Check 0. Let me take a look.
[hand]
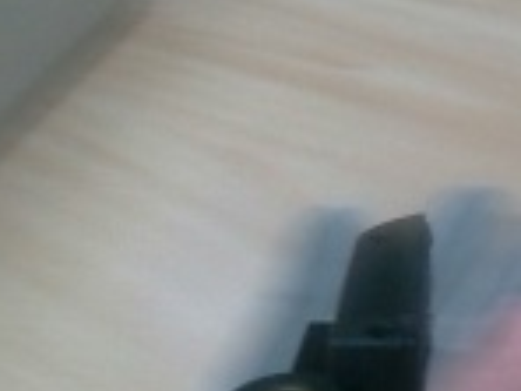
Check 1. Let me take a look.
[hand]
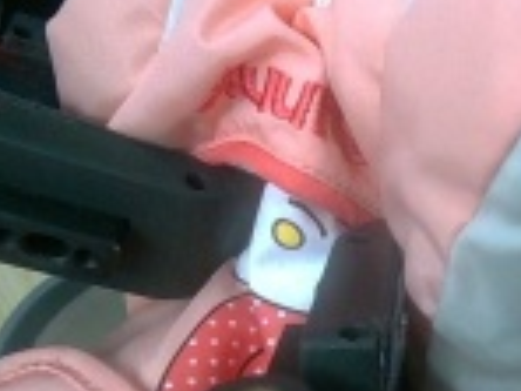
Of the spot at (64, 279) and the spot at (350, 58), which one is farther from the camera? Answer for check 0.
The farther one is the spot at (350, 58).
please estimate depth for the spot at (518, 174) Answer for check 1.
The spot at (518, 174) sits about 2.6 inches away.
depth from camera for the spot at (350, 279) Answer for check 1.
Its depth is about 3.1 inches.
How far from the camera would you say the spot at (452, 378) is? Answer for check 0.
Approximately 8.4 inches.
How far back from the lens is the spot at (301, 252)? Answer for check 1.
The depth is 3.6 inches.
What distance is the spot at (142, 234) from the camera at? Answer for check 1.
Depth: 3.6 inches.
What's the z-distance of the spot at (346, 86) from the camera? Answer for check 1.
Somewhere near 3.4 inches.
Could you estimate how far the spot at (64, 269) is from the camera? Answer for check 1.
Estimated at 3.7 inches.
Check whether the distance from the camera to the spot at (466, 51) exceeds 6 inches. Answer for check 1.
No
